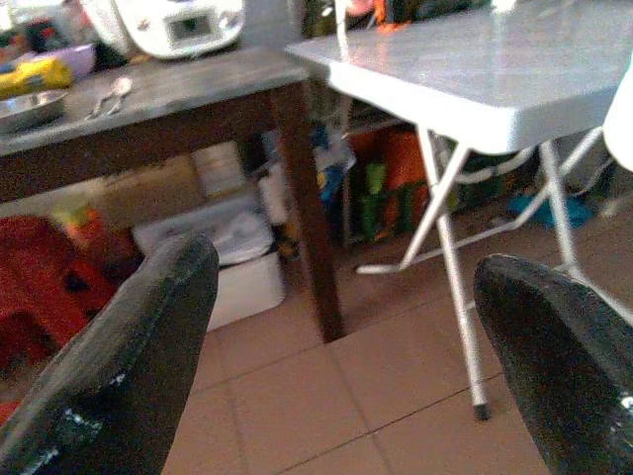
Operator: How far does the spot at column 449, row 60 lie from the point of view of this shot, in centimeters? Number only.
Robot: 57.9
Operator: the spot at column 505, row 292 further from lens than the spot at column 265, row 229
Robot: No
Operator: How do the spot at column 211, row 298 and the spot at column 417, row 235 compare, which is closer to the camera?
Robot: spot at column 211, row 298
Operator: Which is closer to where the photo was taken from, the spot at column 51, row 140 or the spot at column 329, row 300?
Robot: spot at column 51, row 140
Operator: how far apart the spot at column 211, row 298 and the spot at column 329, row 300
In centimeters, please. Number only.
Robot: 94.3
